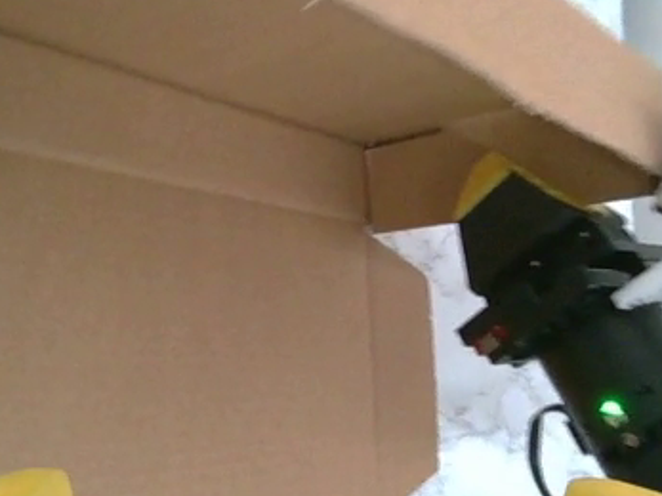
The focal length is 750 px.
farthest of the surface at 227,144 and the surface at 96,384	the surface at 227,144
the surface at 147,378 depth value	29.8 centimetres
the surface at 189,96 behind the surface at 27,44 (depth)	5.6 centimetres
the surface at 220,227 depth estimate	33.7 centimetres
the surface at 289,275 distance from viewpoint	36.7 centimetres
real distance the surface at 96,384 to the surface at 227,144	12.7 centimetres
